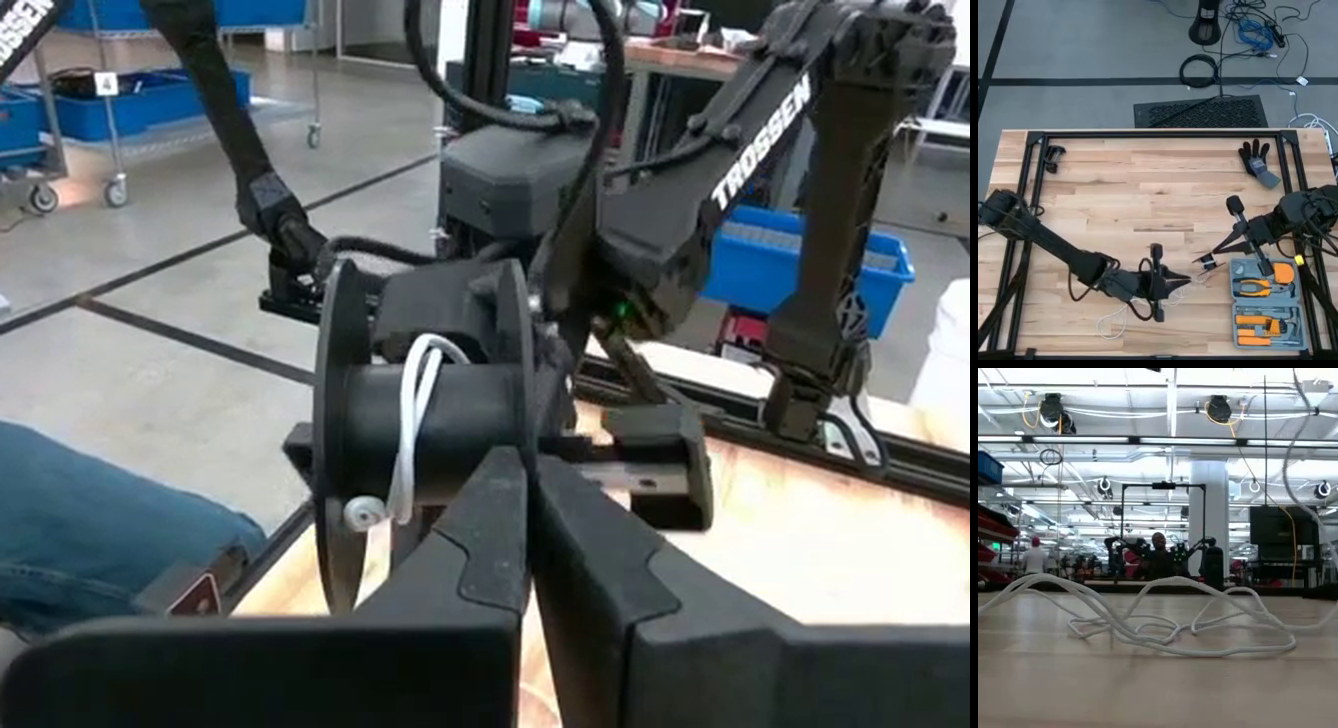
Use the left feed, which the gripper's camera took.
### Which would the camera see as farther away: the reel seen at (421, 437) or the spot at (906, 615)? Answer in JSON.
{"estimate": "spot at (906, 615)"}

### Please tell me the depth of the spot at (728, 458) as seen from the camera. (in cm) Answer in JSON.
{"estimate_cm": 65.0}

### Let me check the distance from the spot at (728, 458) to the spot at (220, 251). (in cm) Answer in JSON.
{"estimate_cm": 269.2}

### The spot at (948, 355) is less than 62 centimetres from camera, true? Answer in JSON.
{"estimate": false}

